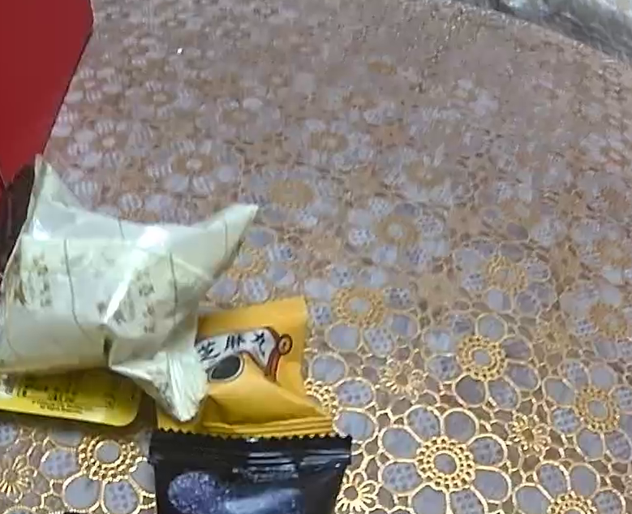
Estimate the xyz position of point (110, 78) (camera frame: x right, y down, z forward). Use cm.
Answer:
(-11.6, -10.9, 33.2)

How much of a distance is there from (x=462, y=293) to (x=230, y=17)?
269 mm

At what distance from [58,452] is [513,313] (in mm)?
174

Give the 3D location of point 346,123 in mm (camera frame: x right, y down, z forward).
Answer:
(16, -69, 308)

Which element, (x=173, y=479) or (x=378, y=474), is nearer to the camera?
(x=173, y=479)

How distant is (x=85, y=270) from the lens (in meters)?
0.153

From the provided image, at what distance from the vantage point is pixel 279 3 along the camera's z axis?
0.420m

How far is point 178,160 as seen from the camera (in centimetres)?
27.7

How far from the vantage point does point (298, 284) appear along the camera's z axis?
0.750 feet

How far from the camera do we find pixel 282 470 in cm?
14.7

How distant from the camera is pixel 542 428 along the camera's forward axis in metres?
0.194

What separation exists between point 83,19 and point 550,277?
0.312 m

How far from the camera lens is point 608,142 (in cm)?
33.2

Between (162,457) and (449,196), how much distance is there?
0.594 feet

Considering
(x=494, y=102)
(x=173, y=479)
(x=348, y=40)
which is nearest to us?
(x=173, y=479)

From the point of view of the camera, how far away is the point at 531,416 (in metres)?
0.197

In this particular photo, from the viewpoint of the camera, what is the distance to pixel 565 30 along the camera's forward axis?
80.4cm

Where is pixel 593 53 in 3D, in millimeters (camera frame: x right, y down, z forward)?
(223, -172, 433)

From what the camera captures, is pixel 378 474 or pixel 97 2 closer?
pixel 378 474

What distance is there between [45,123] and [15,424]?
6.65 inches

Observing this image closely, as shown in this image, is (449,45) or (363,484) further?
(449,45)

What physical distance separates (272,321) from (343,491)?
0.057 metres

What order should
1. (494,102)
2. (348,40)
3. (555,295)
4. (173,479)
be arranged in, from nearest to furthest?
(173,479) < (555,295) < (494,102) < (348,40)
